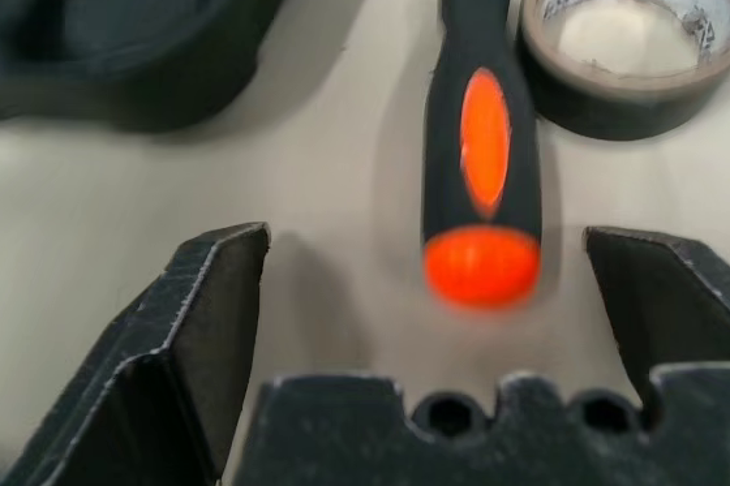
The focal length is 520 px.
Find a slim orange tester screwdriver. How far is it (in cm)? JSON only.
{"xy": [481, 188], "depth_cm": 9.6}
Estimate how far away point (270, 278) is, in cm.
10.9
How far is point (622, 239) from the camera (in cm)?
8.8
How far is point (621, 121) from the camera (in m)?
0.113
